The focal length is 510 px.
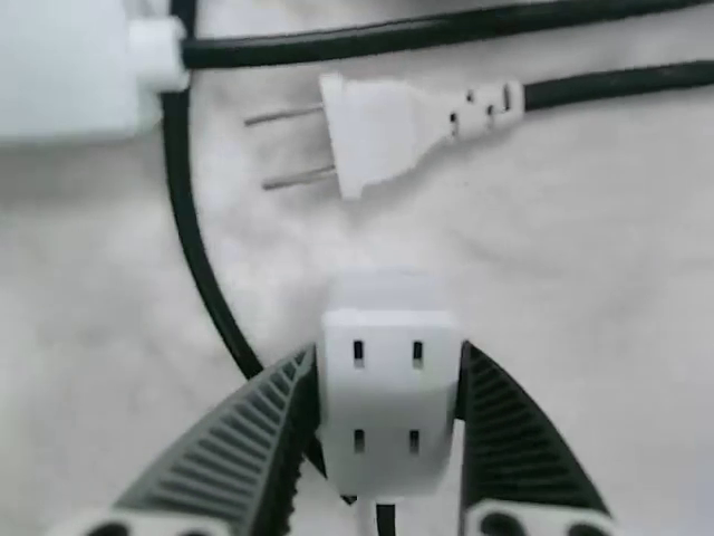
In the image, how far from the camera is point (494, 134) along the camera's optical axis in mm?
107

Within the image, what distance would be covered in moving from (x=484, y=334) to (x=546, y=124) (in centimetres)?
5.2

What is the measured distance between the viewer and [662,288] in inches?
4.71

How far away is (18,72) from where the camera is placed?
0.098 meters

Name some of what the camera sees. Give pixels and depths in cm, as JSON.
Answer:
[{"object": "loose two-prong plug", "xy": [380, 135], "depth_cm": 10.5}, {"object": "white outlet socket", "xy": [389, 408], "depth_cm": 10.9}, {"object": "white block", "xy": [66, 68], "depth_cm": 9.8}, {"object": "table", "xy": [581, 289], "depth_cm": 12.1}]

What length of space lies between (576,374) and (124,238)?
11.6 centimetres

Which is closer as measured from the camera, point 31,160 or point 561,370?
point 31,160

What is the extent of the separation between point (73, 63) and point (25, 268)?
0.052 m

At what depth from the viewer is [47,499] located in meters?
0.152

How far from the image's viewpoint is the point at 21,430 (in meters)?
0.141

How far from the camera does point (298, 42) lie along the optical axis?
9.7 cm

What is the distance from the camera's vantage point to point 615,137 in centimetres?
10.6

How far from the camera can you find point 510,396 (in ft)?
0.342

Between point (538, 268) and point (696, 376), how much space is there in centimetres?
5.4

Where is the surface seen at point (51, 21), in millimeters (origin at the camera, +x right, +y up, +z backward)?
(-54, 44, -94)

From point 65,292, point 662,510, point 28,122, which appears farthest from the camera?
point 662,510

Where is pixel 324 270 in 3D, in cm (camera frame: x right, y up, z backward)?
(-0.5, -0.2, -12.1)
